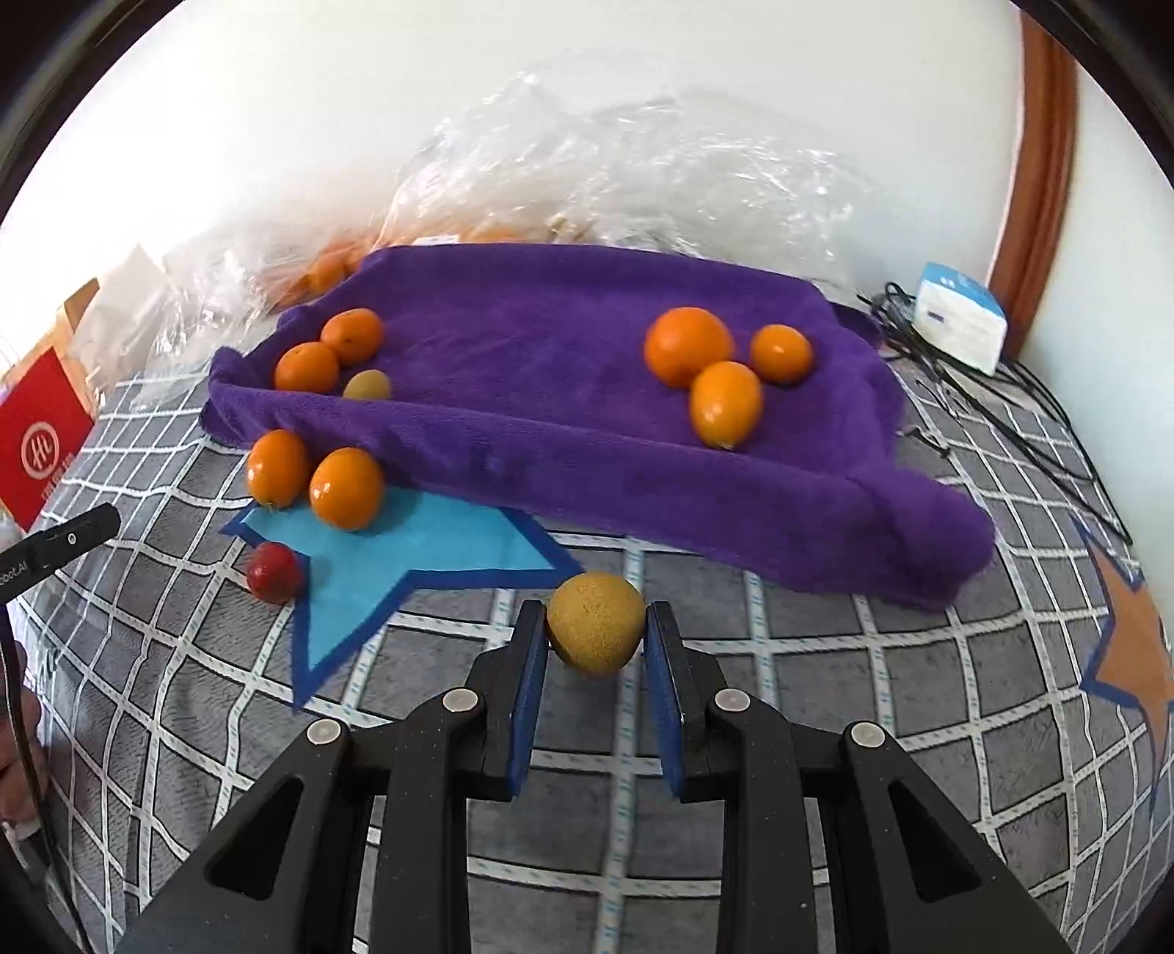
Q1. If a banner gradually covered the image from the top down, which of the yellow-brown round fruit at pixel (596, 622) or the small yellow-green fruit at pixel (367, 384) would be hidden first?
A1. the small yellow-green fruit

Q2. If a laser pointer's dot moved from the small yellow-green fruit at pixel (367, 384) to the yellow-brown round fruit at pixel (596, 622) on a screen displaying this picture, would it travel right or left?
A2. right

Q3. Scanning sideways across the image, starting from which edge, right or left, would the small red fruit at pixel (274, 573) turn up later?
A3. right

